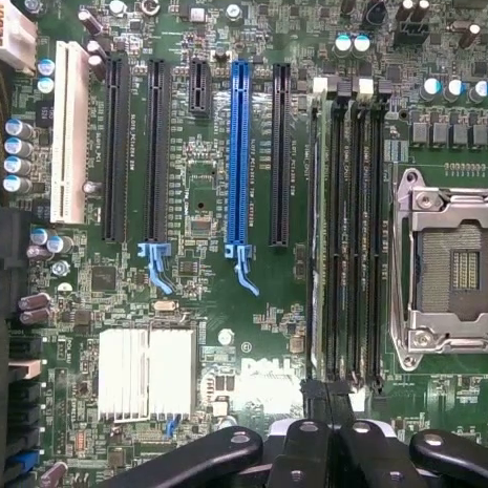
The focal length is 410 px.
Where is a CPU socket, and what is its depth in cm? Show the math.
Location: (468, 294)
Edge pixels: (468, 352), (470, 189)
Size in pixels = sqrt((470 - 468)^2 + (352 - 189)^2) = 163 px
Real size: about 8.3 cm
Depth = focal length * real size / size in pixels = 410 * 8.3 / 163 = 20.9 cm
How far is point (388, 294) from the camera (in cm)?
21.1
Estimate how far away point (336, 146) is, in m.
0.21
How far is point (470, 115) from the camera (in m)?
0.21
